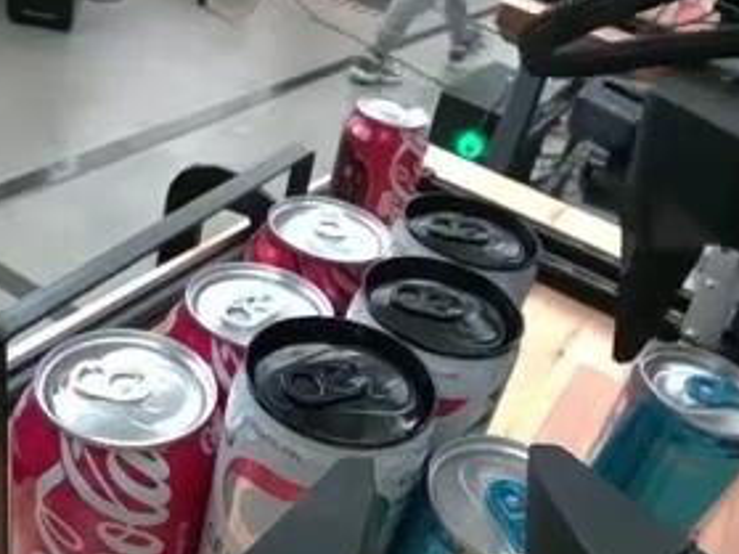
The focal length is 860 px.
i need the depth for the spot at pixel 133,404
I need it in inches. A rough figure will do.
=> 10 in
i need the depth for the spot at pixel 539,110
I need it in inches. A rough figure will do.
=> 79 in
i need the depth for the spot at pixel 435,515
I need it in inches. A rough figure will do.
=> 9 in
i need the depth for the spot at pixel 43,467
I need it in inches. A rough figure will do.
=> 10 in
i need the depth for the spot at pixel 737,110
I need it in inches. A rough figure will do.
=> 9 in
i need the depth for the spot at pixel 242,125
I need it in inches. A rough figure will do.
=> 123 in
